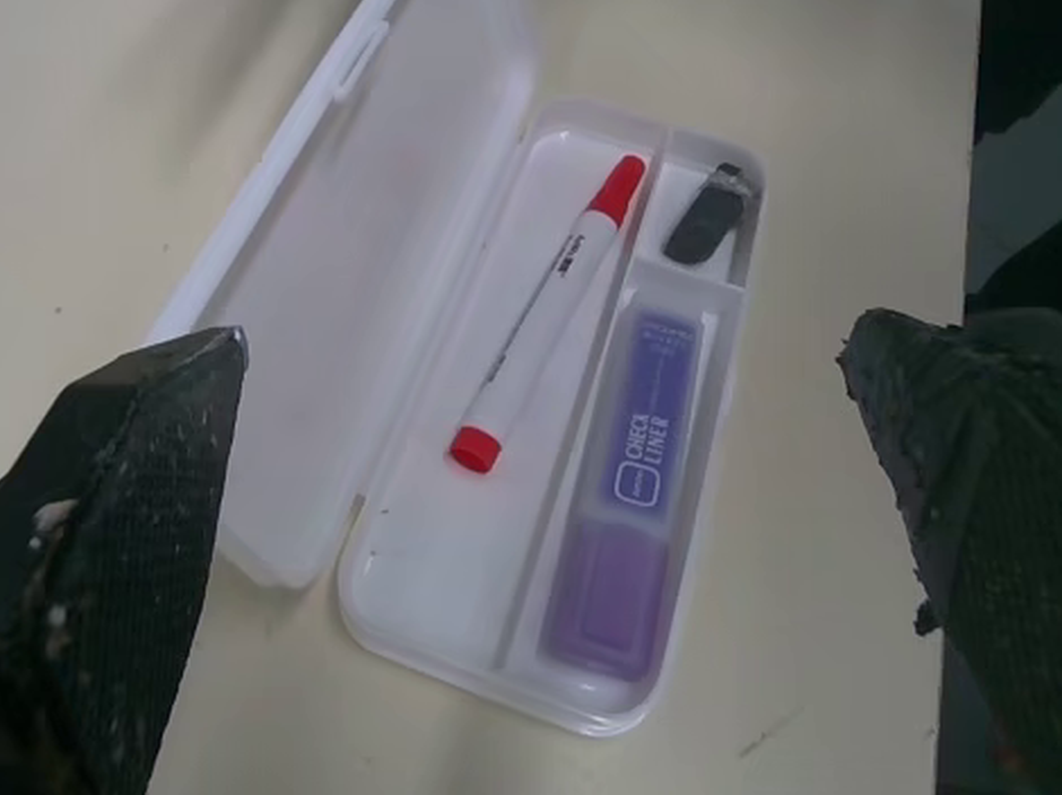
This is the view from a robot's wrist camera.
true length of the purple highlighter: 4.2 inches
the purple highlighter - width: 1.1 inches
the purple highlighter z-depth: 8.8 inches
